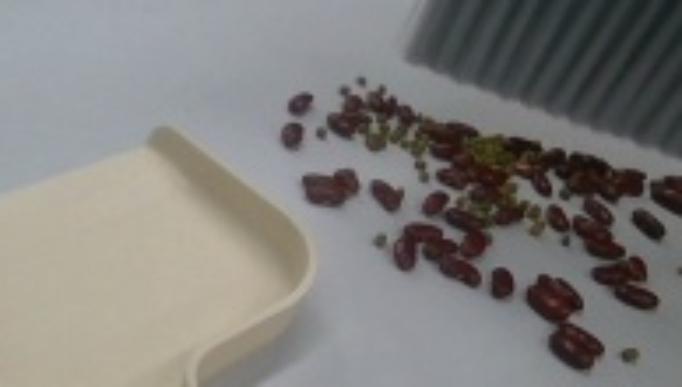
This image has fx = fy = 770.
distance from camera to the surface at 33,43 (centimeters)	34.1
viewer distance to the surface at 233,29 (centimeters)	40.4
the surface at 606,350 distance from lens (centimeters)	26.7
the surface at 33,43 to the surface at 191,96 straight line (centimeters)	7.8
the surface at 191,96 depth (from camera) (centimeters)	33.8
